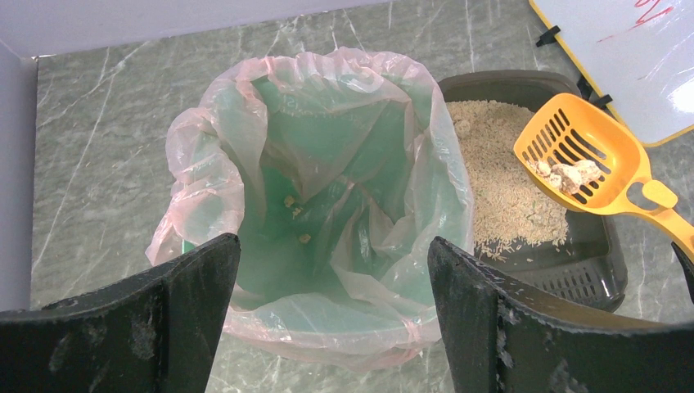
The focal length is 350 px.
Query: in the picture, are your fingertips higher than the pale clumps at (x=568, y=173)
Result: no
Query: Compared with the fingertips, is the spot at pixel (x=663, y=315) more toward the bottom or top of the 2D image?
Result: bottom
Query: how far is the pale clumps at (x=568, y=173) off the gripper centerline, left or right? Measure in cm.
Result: right by 22
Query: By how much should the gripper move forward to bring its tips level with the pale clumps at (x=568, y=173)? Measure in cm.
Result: 15
